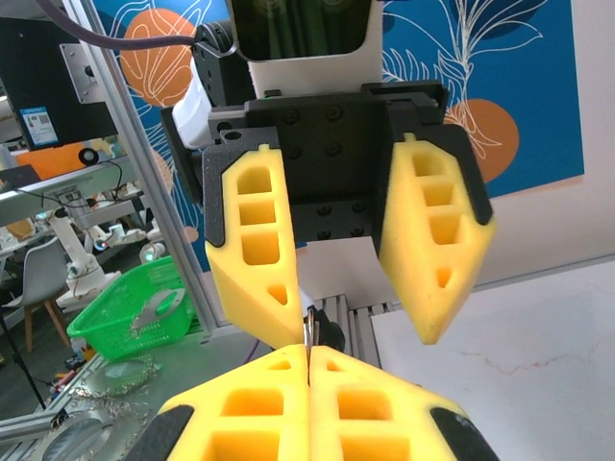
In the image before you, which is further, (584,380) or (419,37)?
(419,37)

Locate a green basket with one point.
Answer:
(124, 316)

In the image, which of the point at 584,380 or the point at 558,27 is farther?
the point at 558,27

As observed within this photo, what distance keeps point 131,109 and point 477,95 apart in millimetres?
625

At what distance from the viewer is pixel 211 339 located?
0.775 metres

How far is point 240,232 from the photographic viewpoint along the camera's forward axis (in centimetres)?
10.8

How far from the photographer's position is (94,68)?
66.0cm

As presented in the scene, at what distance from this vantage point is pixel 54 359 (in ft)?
9.538

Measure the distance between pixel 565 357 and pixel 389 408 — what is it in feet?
1.730

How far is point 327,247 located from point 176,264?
313 millimetres

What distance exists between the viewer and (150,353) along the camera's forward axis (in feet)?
2.576

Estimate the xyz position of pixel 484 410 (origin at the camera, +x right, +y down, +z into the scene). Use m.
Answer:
(0.208, 0.209, 0.435)

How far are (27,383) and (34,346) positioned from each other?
79.2 centimetres

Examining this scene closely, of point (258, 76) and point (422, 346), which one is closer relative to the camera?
point (258, 76)

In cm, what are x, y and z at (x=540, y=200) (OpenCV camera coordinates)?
(44.8, -5.8, 71.3)

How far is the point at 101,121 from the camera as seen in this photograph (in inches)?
31.84

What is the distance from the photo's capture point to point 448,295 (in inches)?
3.99

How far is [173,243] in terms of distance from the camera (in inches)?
30.27
